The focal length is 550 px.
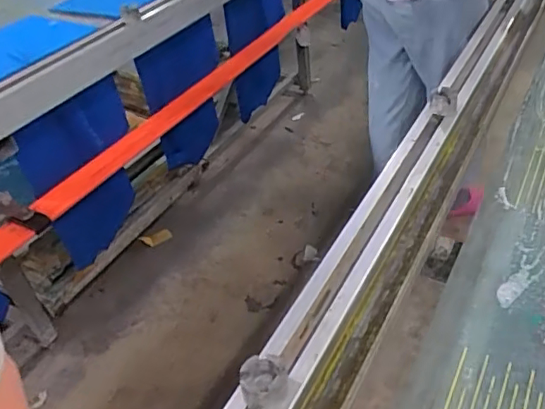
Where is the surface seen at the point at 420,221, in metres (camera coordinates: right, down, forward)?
(0.174, 0.020, 0.637)

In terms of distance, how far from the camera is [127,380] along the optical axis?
1434 millimetres

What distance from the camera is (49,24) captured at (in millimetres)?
1202

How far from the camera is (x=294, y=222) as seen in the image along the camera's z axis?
1768mm

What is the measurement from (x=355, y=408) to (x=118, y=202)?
72.5 centimetres

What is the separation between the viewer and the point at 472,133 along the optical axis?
29.71 inches

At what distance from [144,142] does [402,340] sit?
796mm

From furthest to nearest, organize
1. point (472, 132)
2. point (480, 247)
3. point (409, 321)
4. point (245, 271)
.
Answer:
point (245, 271) > point (409, 321) > point (472, 132) > point (480, 247)

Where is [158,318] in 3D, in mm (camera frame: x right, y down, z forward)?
(-307, 310, 1543)

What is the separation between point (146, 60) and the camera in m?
1.33

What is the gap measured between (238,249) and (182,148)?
1.318ft

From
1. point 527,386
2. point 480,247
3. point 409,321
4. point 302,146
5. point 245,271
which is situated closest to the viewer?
point 527,386

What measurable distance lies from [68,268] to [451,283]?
1.09 m

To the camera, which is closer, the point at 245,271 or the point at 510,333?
the point at 510,333

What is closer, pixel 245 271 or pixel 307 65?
pixel 245 271

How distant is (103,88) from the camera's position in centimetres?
118.0

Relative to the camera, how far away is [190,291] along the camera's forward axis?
5.211 ft

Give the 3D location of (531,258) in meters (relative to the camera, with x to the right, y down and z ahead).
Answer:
(0.277, 0.058, 0.571)

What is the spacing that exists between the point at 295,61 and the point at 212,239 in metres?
0.78

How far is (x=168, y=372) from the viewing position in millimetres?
1427

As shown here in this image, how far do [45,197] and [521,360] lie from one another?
98.1 centimetres

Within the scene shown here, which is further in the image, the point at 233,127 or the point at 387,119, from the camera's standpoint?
the point at 233,127

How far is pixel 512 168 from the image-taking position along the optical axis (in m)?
0.70
